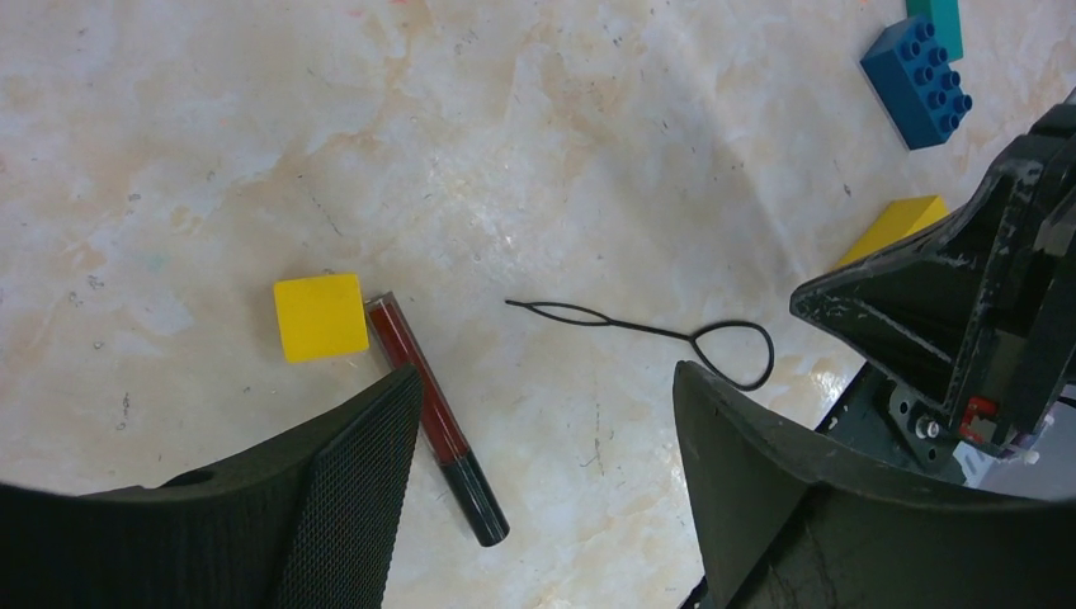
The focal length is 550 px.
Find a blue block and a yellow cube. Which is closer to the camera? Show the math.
Blue block: pixel (906, 60), depth ~ 28.7 cm
Yellow cube: pixel (319, 301), depth ~ 16.8 cm
Comparison: 16.8 < 28.7
Closer to the camera: yellow cube
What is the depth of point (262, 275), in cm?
18.4
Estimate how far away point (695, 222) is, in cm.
25.7
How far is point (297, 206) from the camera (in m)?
0.188
